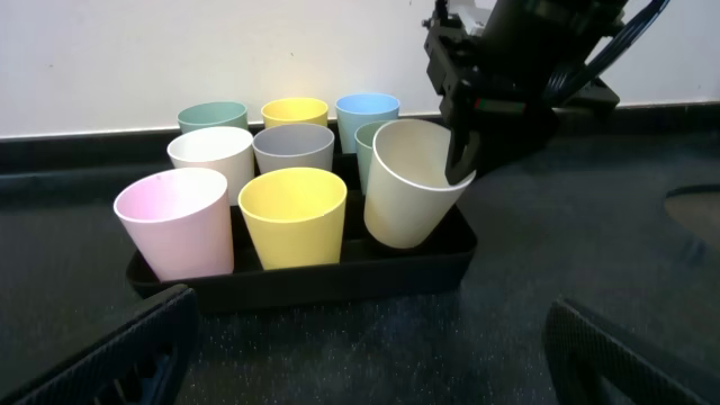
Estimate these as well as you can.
Not the length, the width: how wide is the cream cup at column 411, row 186? I need it in centimeters. Round it. Tell me briefly.
Close to 7 centimeters.
What is the maximum extent of the cream cup at column 411, row 186? I need it in centimeters. Round it. Answer in a sentence.
My estimate is 10 centimeters.
What distance is the tray at column 338, row 281 from the camera at? I need it in centimeters. Round it. Answer in a sentence.
It's 27 centimeters away.
Give me the depth of the cream cup at column 411, row 186. I need it in centimeters. Round it. Tell me briefly.
24 centimeters.
